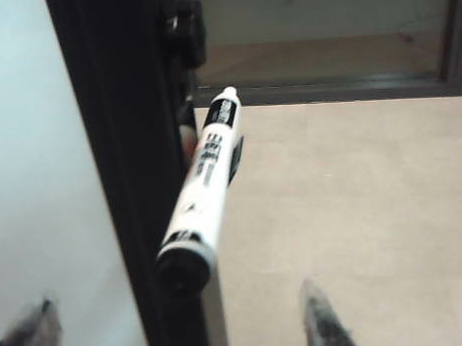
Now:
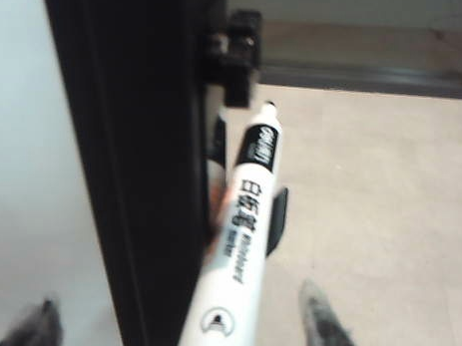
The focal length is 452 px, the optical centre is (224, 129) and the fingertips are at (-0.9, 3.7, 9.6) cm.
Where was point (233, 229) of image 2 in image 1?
[202, 162]
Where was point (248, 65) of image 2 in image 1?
[192, 34]
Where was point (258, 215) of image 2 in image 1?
[220, 154]
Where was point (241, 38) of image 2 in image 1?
[187, 17]
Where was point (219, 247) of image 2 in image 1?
[192, 172]
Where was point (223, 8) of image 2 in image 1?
out of view
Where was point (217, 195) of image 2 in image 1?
[189, 147]
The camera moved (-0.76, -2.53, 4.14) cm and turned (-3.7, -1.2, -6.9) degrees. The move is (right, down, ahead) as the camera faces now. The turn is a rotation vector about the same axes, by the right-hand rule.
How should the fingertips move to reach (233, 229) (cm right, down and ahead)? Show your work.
Same point in image 1: (202, 162)
Lens distortion: small
Without the rotation = (202, 162) rotated by (3.7, 1.2, 6.9) degrees = (209, 131)
Parallax in y = 131 - 229 = -98 px
Pixels from centre = 131 - 129 = 2 px
Depth = (focal length * move down - pixels from centre * move ahead) / parallax = (452 * (-2.53) - 2 * 4.14) / (-98) = (-1143.56 - 8.28) / (-98) = -1151.84 / (-98) = 11.8 cm
Right of the camera = (x - centre x) * depth / focal length = (233 - 224) * 11.8 / 452 = 0.2 cm
Down from the camera = (y - centre y) * depth / focal length = (229 - 129) * 11.8 / 452 = 2.6 cm
Offset = (right, down, depth) - fingertips = (0.2, 2.6, 11.8) - (-0.9, 3.7, 9.6) = (1.1, -1.1, 2.2) cm
Between the fingers? no
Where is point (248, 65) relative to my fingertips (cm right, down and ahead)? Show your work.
Same point in image 1: (192, 34)
Lens distortion: small
Without the rotation = (192, 34) rotated by (3.7, 1.2, 6.9) degrees = (215, 1)
Parallax in y = 1 - 65 = -64 px
Pixels from centre = 1 - 129 = -128 px
Depth = (focal length * move down - pixels from centre * move ahead) / parallax = (452 * (-2.53) - (-128) * 4.14) / (-64) = (-1143.56 - (-529.92)) / (-64) = -613.64 / (-64) = 9.6 cm
Right of the camera = (x - centre x) * depth / focal length = (248 - 224) * 9.6 / 452 = 0.5 cm
Down from the camera = (y - centre y) * depth / focal length = (65 - 129) * 9.6 / 452 = -1.4 cm
Offset = (right, down, depth) - fingertips = (0.5, -1.4, 9.6) - (-0.9, 3.7, 9.6) = (1.4, -5.1, 0.0) cm
Between the fingers? no
